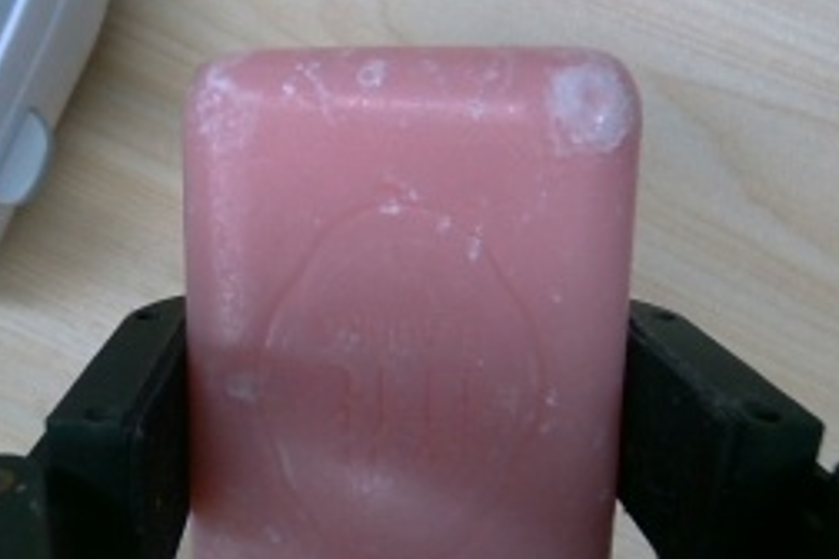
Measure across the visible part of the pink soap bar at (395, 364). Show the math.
Physical span ≈ 4.8 cm
Edge pixels: (191, 364), (624, 364)
Span in the image = 624 − 191 = 433 px
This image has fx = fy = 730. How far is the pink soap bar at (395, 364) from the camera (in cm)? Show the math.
Distance from the camera = focal length × physical span ÷ span in the image = 730 × 4.8 ÷ 433 = 8.1 cm
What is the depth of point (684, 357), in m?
0.080
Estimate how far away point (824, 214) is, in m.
0.165
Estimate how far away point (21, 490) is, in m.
0.066
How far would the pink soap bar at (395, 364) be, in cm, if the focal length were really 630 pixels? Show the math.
Distance from the camera = focal length × physical span ÷ span in the image = 630 × 4.8 ÷ 433 = 7.0 cm
